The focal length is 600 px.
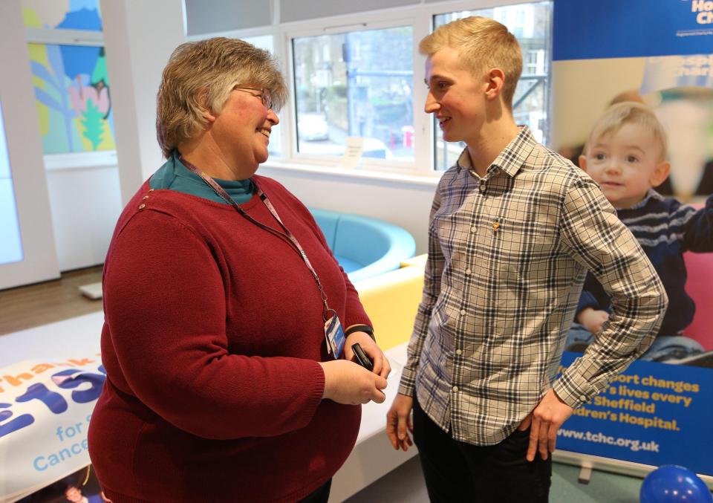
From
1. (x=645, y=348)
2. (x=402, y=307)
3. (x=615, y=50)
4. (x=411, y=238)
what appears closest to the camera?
(x=645, y=348)

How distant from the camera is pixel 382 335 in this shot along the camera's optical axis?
9.29 ft

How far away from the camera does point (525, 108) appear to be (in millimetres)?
3787

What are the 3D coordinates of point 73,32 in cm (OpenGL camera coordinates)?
(-265, 205, -566)

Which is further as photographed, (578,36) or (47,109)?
(47,109)

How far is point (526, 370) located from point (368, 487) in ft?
4.93

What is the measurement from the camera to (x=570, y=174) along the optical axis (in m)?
1.20

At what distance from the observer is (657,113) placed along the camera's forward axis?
2186 mm

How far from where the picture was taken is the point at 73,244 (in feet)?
19.4

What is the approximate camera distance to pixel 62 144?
5.78 metres

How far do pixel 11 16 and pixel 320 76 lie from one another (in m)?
2.61

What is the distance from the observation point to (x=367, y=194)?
15.2 ft

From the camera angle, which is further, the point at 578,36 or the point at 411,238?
the point at 411,238

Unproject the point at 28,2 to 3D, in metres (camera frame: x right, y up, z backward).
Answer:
(-2.94, 2.23, -5.43)

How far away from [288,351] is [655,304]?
717mm

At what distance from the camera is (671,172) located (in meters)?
2.21

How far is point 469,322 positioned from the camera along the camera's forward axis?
1294 mm

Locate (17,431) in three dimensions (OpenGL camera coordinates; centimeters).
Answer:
(-96, -51, -172)

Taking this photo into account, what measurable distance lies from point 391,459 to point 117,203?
471cm

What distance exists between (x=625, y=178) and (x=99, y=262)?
5356mm

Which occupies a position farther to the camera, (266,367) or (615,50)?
(615,50)

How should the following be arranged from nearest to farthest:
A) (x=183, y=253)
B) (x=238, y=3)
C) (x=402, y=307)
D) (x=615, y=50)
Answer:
(x=183, y=253) → (x=615, y=50) → (x=402, y=307) → (x=238, y=3)

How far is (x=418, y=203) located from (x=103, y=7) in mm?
2660
